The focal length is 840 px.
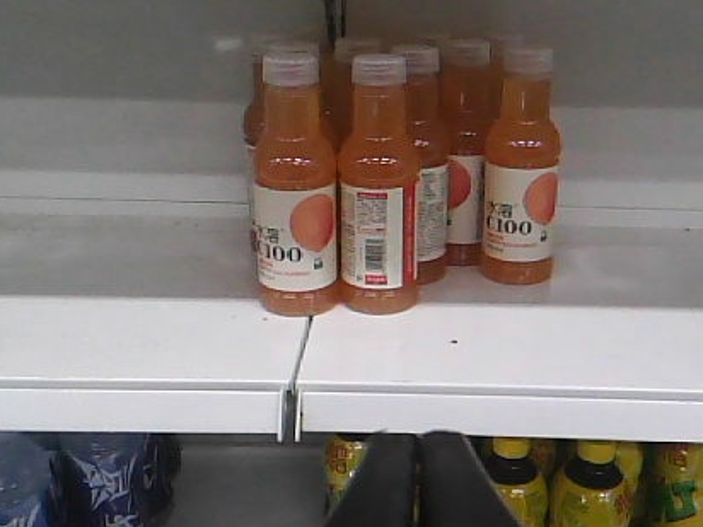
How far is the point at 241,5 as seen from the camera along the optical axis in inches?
32.48

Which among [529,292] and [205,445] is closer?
[529,292]

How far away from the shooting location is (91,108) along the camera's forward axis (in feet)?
2.852

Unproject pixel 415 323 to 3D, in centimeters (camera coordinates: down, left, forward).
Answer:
(4.7, -5.0, 66.0)

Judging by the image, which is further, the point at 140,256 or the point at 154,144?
the point at 154,144

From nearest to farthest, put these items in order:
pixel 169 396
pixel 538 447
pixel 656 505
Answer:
pixel 169 396 < pixel 538 447 < pixel 656 505

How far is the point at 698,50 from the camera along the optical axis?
80.1cm

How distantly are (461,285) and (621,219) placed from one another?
24.0 centimetres

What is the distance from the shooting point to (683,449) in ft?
2.394

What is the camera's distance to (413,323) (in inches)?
25.98

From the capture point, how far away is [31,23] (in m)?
0.844

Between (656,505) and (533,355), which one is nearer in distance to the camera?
(533,355)

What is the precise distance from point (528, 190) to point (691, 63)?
25.3 centimetres

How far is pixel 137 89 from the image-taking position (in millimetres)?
861

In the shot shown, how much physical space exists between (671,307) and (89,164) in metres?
0.585

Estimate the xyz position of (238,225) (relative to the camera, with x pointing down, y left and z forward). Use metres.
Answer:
(-0.037, 0.115, 0.868)

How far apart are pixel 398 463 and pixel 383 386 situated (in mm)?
476

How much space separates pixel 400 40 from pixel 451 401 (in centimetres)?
39.2

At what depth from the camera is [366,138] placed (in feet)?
2.092

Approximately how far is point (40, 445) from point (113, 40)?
388mm

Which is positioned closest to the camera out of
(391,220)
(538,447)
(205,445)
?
(391,220)

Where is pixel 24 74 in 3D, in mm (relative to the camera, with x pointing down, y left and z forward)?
(-185, 319, 863)

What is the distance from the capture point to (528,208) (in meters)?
0.701
